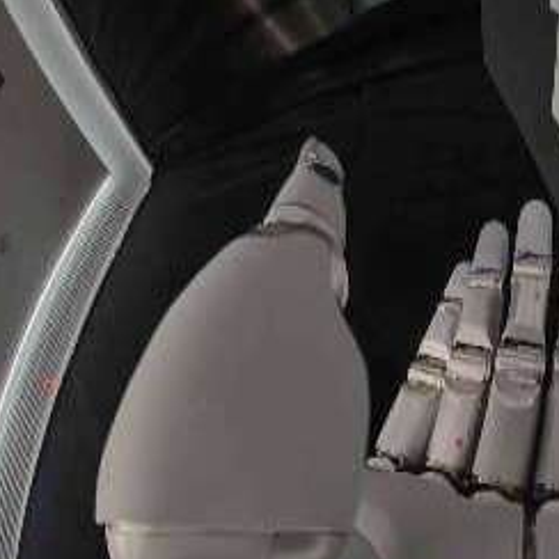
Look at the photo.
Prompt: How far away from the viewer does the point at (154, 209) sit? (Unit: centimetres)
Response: 158.0cm

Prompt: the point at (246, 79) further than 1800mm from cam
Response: no

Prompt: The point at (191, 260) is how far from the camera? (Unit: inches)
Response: 46.8in

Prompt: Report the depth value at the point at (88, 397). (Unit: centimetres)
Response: 116.3cm

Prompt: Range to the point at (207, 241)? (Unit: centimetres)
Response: 119.0cm

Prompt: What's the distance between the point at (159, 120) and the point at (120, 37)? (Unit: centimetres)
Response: 41.1cm

